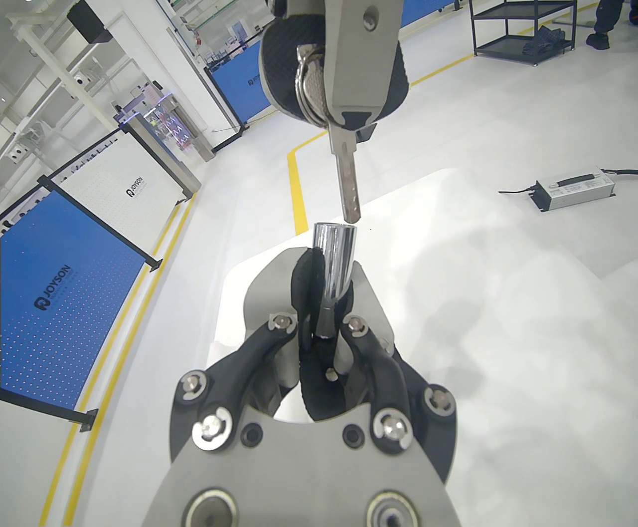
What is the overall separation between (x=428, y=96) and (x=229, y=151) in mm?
3390

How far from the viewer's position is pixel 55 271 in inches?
65.33

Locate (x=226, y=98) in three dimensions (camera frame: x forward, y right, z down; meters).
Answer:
(4.340, -1.479, -3.173)

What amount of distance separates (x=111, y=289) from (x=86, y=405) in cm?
92.6

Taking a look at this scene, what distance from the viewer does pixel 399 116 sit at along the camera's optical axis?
2.110 metres

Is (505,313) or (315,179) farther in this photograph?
(315,179)

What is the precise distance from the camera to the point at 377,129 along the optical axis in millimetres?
2162

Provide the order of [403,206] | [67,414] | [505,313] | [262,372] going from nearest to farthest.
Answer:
[262,372] < [505,313] < [403,206] < [67,414]

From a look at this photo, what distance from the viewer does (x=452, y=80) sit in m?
2.068

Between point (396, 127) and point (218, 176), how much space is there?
268.5 centimetres

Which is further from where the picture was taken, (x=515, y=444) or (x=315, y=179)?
(x=315, y=179)

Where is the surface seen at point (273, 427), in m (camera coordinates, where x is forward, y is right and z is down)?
(0.063, -0.009, 0.043)

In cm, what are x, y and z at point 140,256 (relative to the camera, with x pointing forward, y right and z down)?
(244.2, -172.6, -12.0)

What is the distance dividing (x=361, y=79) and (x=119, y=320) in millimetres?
2739

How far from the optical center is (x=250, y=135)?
4.276 m

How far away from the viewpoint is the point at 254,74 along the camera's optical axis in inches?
161.36

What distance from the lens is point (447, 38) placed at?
276.3 centimetres

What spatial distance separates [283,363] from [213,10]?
19.536ft

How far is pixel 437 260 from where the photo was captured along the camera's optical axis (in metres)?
0.377

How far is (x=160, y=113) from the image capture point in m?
3.817

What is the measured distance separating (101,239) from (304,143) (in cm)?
230.1

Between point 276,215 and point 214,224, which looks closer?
point 276,215

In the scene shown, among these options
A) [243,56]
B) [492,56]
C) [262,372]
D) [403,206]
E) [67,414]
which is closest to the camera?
[262,372]
